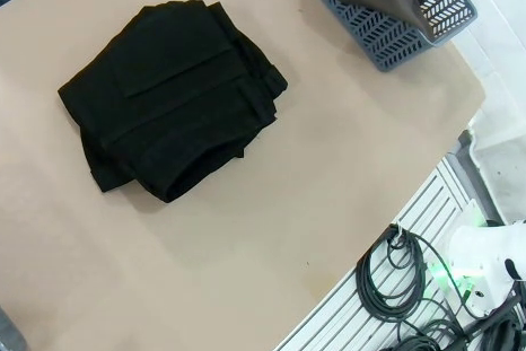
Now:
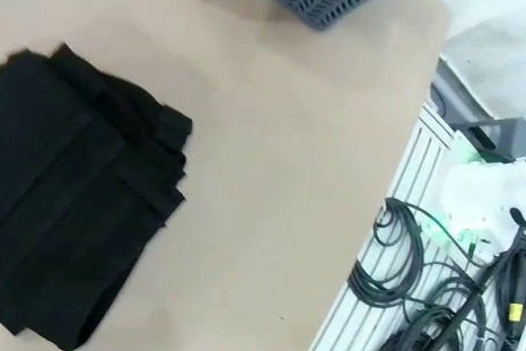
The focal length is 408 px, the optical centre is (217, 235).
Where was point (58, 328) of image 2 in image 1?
[159, 172]
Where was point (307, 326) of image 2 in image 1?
[325, 278]
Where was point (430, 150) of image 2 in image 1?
[446, 207]
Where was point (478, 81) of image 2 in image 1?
[503, 194]
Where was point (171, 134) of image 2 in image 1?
[274, 83]
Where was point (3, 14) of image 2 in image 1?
out of view
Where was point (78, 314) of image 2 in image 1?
[182, 160]
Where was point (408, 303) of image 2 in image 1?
[403, 325]
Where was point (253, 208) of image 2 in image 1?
[307, 171]
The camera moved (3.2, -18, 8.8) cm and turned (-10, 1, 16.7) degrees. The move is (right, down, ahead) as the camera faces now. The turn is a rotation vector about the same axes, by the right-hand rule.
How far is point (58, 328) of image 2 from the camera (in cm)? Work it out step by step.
Same point in image 1: (159, 172)
Lens distortion: too large to triangulate
Depth ≈ 28.5 cm
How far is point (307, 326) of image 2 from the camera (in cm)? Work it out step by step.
Same point in image 1: (325, 278)
Lens distortion: small
With the camera's turn undone = (325, 278) rotated by (10, -1, -16.7) degrees = (315, 176)
Parallax in y = 176 − 326 = -150 px
Pixels from centre = 176 − 235 = -59 px
Depth = (focal length × move down − pixels from centre × move ahead) ÷ parallax = (408 × (-18) − (-59) × 8.8) ÷ (-150) = (-7344 − (-519.2)) ÷ (-150) = -6824.8 ÷ (-150) = 45.5 cm
